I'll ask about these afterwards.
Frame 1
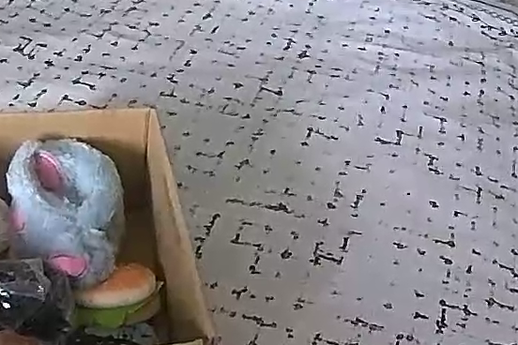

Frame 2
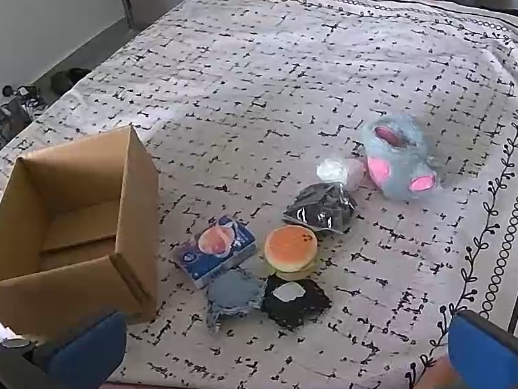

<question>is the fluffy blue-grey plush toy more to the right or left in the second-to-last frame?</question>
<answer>Left</answer>
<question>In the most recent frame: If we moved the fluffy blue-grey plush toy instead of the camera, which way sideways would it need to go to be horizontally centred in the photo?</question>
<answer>Left</answer>
